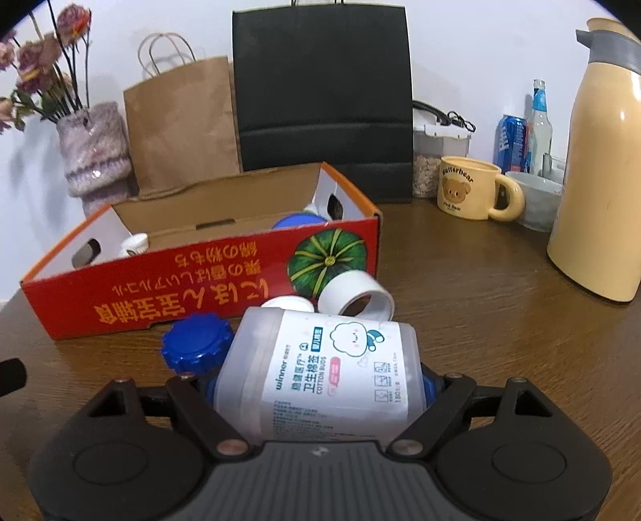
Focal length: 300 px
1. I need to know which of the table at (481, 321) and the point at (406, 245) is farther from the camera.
the point at (406, 245)
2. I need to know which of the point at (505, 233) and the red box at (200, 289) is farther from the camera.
the point at (505, 233)
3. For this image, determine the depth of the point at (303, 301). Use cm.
22.0 cm
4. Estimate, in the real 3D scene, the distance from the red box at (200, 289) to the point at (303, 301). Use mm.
78 mm
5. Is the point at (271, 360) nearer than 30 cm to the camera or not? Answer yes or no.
yes
